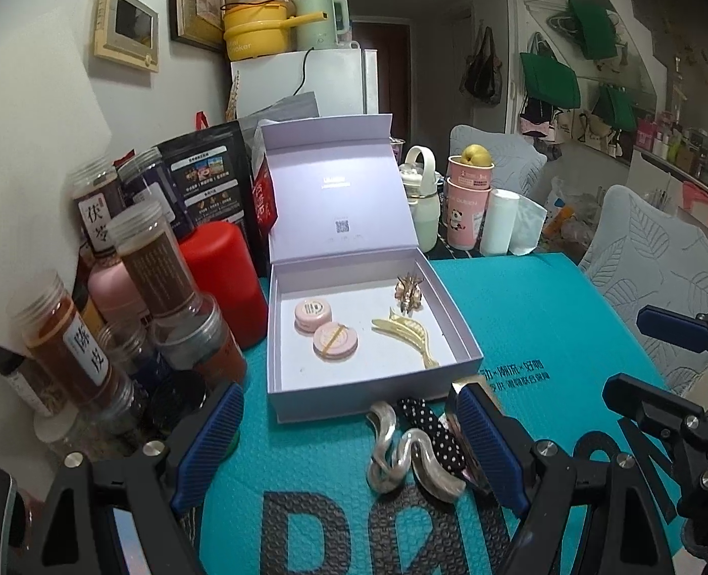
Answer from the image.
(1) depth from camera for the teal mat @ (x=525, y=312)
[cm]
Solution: 42.7 centimeters.
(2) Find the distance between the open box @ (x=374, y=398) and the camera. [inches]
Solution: 11.8 inches.
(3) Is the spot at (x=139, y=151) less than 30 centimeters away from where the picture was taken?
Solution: No.
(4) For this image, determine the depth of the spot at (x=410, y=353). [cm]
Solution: 37.4 centimeters.
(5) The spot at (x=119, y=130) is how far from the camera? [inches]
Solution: 14.5 inches.
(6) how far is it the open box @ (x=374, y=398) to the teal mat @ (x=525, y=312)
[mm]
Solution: 287 millimeters.
